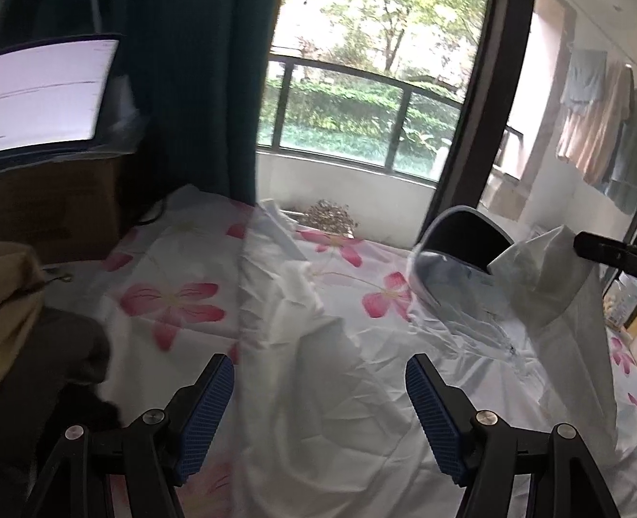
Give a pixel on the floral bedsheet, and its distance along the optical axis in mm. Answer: (169, 300), 265 mm
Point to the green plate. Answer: This image doesn't seem to have a green plate in it.
